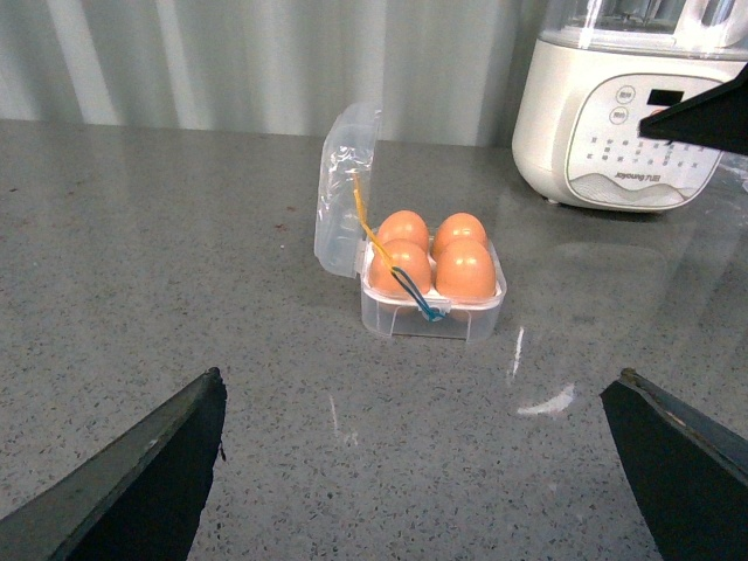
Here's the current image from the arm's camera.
Measure the sideways offset of the box located at (344,251) from the jaws.
left by 27 millimeters
Say the depth of the box located at (344,251).
303 millimeters
